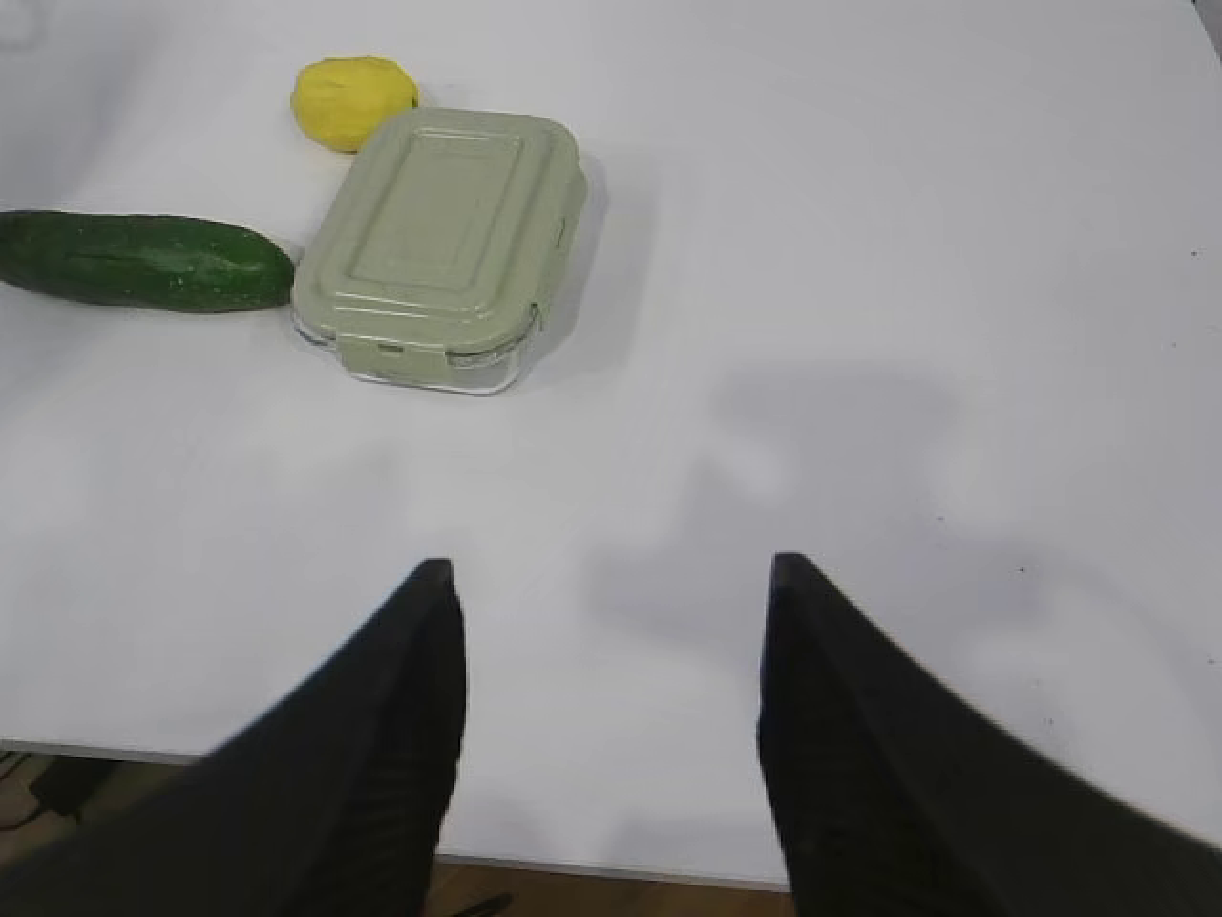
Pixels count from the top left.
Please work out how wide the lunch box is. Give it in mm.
about 111 mm

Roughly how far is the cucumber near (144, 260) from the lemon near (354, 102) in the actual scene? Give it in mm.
about 138 mm

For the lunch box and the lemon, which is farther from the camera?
the lemon

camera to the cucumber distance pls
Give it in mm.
about 435 mm

